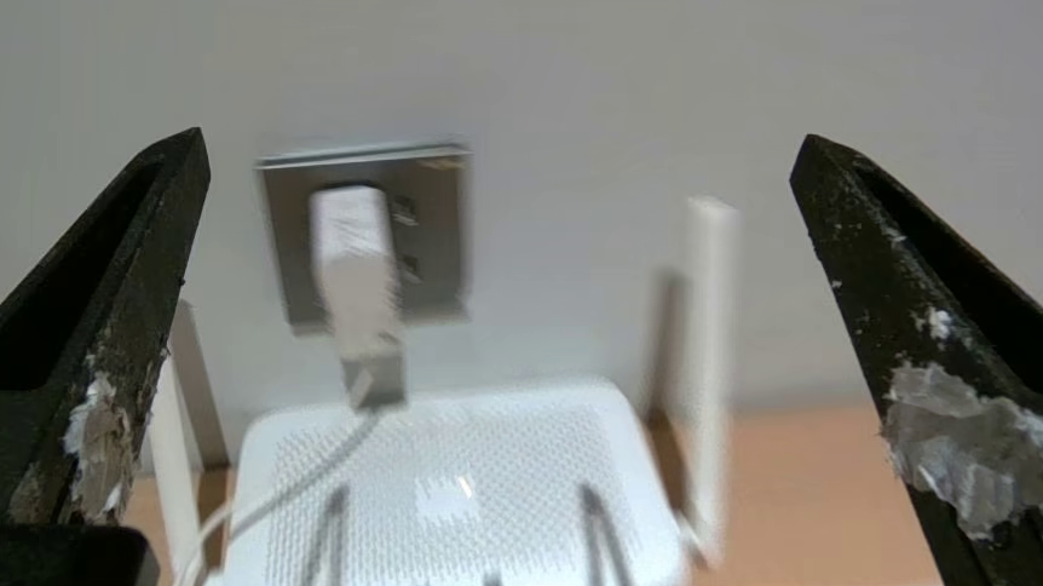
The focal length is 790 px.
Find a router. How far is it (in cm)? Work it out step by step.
Pixel: (447, 482)
Edges: (239, 500), (662, 485)
Size in pixels = sqrt((662 - 239)**2 + (500 - 485)**2) = 423 px
True size ~ 22.1 cm
Distance from the camera = focal length * true size / size in pixels = 790 * 22.1 / 423 = 41.3 cm
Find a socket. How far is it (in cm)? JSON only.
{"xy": [437, 228], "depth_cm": 38.4}
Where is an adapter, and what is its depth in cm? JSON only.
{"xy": [353, 264], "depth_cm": 34.0}
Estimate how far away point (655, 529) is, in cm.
37.0
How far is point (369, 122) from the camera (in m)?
0.359
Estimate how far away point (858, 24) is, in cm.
37.1
